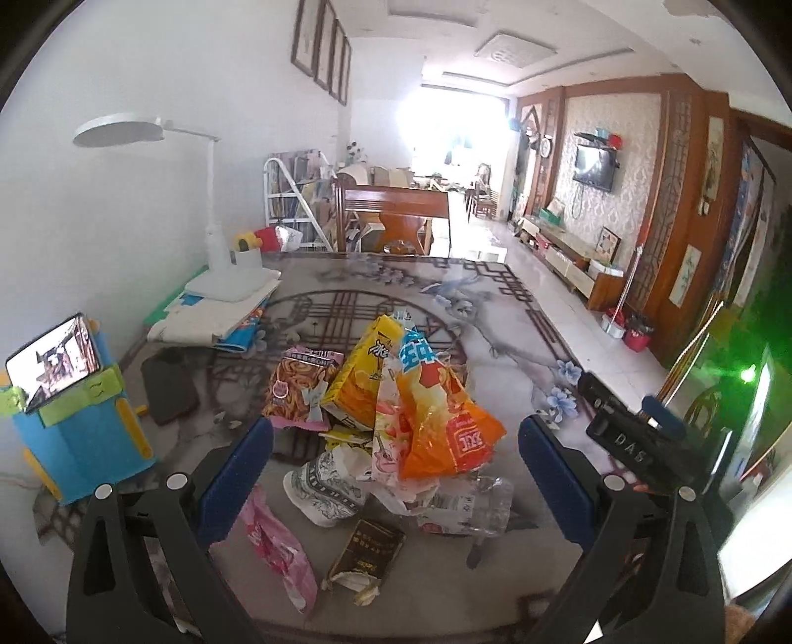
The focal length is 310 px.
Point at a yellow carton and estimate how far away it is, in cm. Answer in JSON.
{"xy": [362, 377], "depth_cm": 32.1}
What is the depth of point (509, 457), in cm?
33.9
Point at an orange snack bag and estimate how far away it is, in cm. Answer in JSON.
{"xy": [461, 431], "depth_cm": 24.3}
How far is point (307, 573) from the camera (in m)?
0.18
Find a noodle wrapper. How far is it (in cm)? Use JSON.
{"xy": [302, 387], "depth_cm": 34.7}
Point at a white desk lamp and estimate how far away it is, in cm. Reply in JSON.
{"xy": [218, 238], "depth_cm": 57.5}
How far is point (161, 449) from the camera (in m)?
0.29
